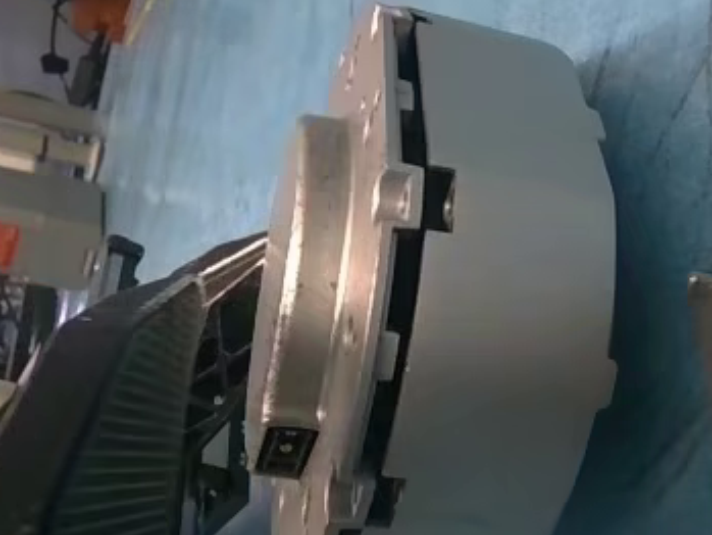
deeper object, the point at (x=555, y=195) vs the point at (x=209, y=415) = the point at (x=209, y=415)
farther from lens, the point at (x=388, y=384) or the point at (x=662, y=227) = the point at (x=662, y=227)
the point at (x=209, y=415) to the point at (x=555, y=86) dist = 11.4 centimeters
greater camera distance (the point at (x=464, y=321), the point at (x=664, y=50)) = the point at (x=664, y=50)
